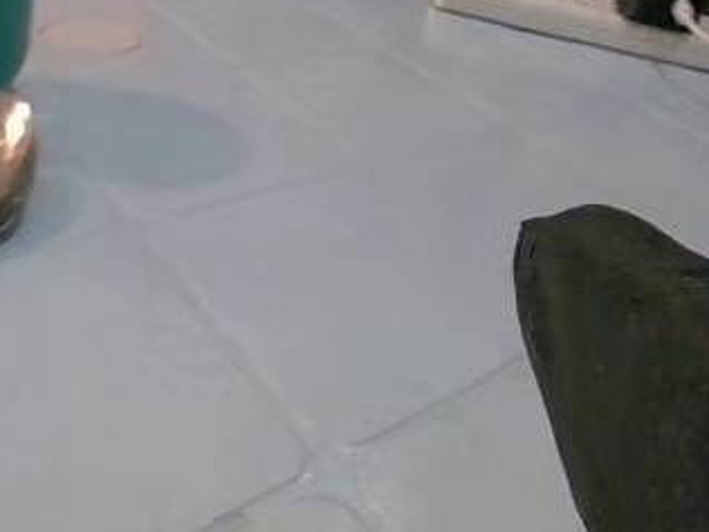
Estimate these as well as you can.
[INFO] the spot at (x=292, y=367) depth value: 23.4 centimetres
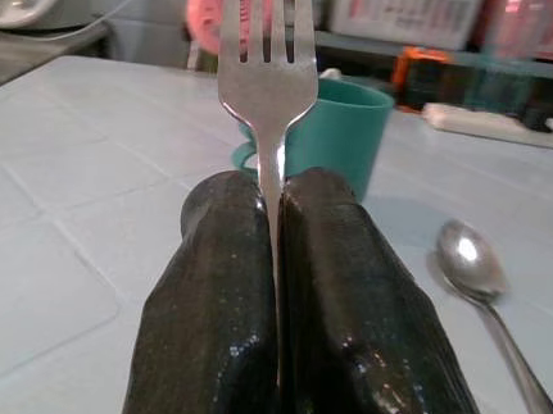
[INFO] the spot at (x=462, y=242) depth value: 33.4 centimetres
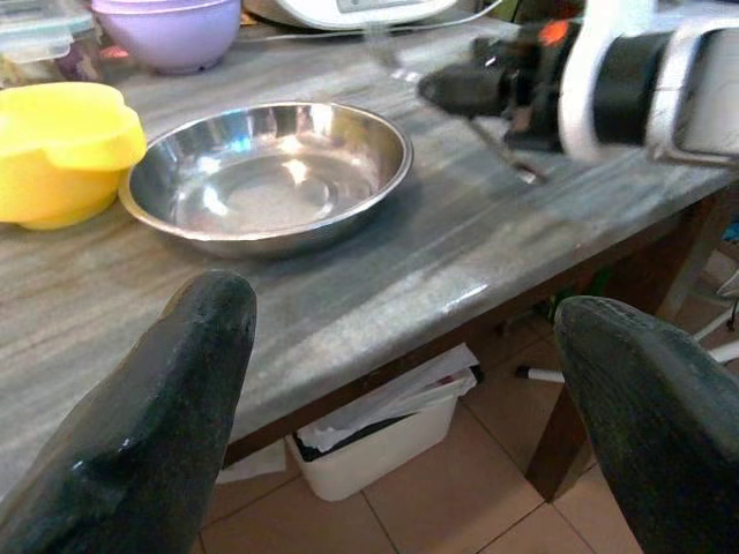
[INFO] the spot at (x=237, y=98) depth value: 39.9 centimetres
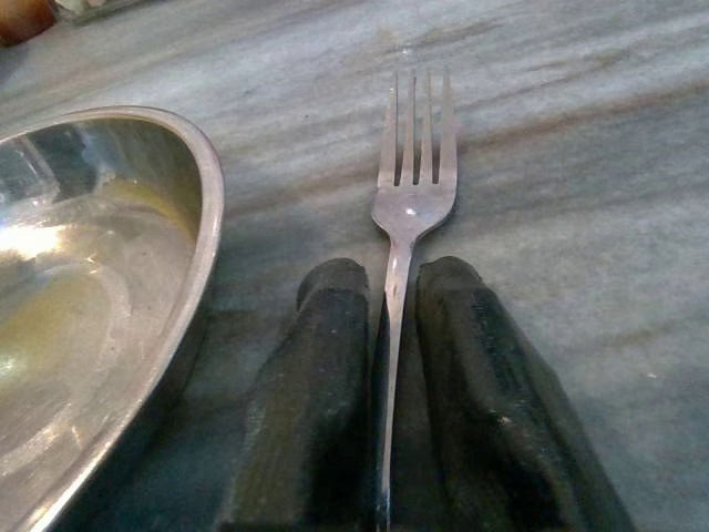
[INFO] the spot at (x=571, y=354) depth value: 7.8 centimetres
